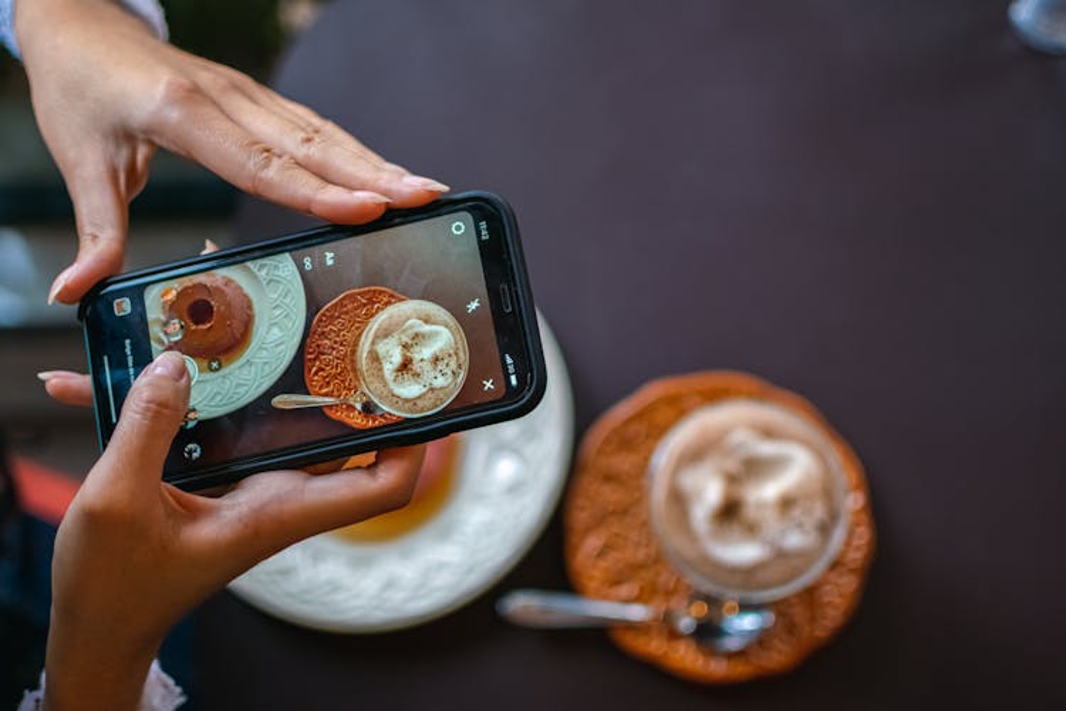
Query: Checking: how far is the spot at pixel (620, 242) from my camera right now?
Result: ~0.541 metres
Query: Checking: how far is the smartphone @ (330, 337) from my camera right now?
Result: ~0.441 metres
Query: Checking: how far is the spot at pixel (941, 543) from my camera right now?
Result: ~0.523 metres
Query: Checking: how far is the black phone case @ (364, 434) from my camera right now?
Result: ~0.439 metres
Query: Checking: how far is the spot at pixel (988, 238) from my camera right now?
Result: ~0.540 metres
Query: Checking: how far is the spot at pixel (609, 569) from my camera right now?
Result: ~0.514 metres
